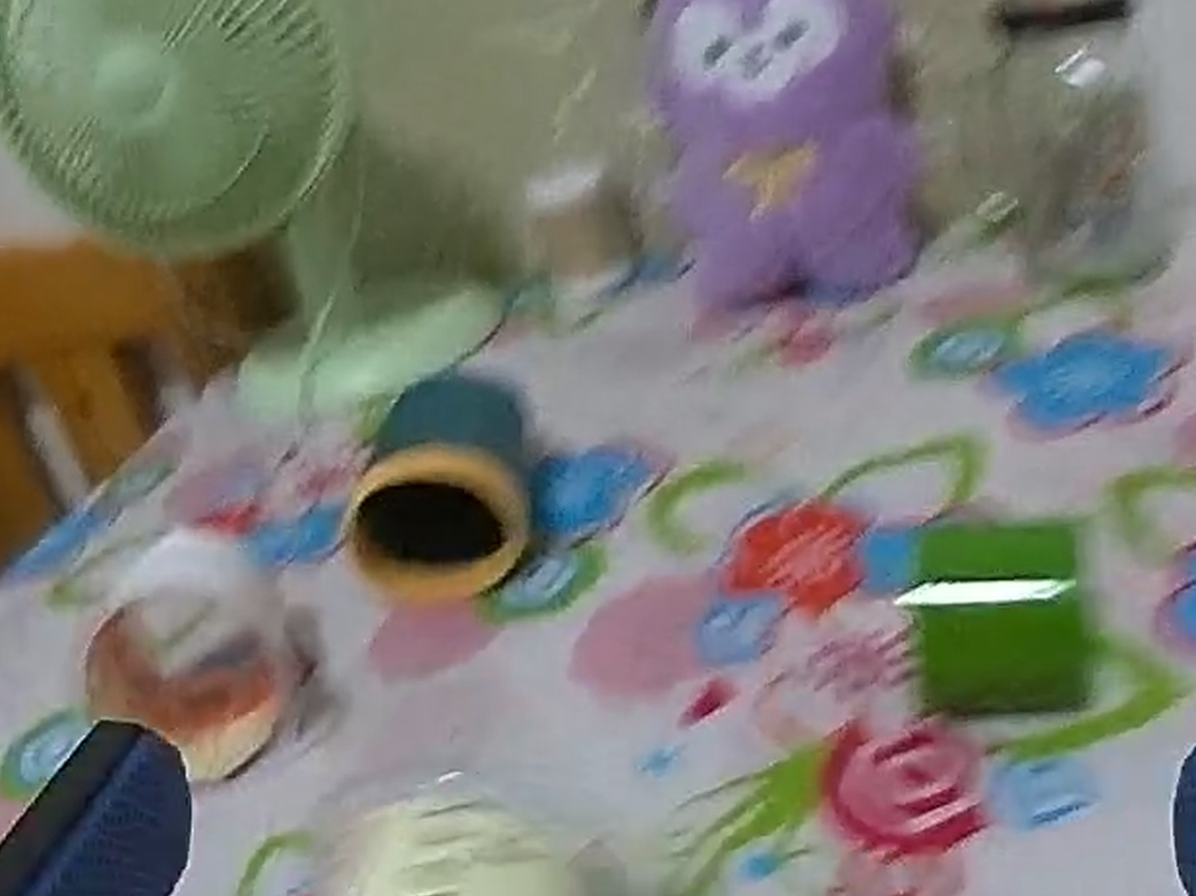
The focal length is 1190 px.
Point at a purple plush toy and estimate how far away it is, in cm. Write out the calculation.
Location: (769, 45)
Edge pixels: (663, 120), (888, 82)
Size in pixels = sqrt((888 - 663)**2 + (120 - 82)**2) = 228 px
Physical size ~ 12.3 cm
Depth = focal length * physical size / size in pixels = 1190 * 12.3 / 228 = 64.2 cm
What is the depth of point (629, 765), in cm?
33.3
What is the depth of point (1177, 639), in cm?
31.9
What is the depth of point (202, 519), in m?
0.561
